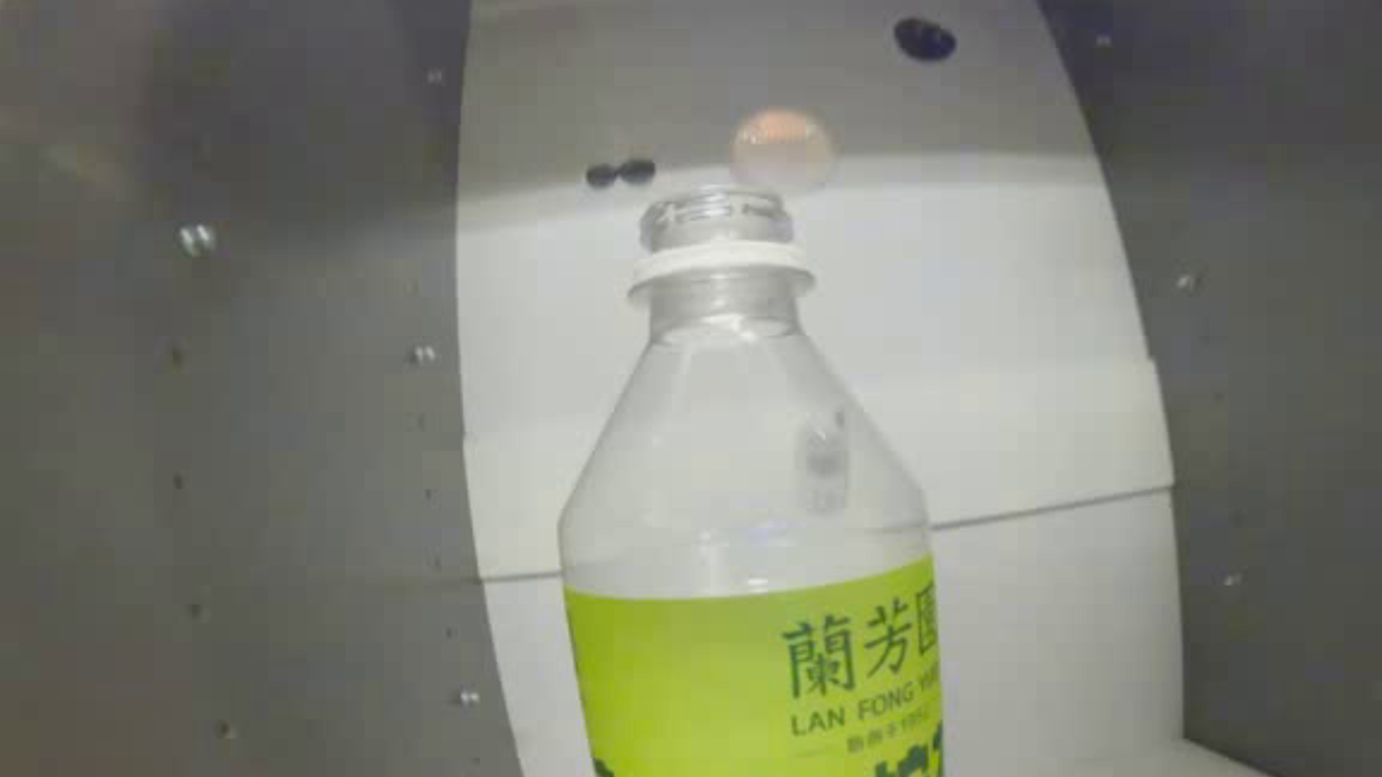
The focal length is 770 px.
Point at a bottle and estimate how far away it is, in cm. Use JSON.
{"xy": [752, 579], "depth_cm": 9.5}
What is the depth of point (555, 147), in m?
0.362
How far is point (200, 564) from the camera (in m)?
0.132
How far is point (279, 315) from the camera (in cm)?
17.9
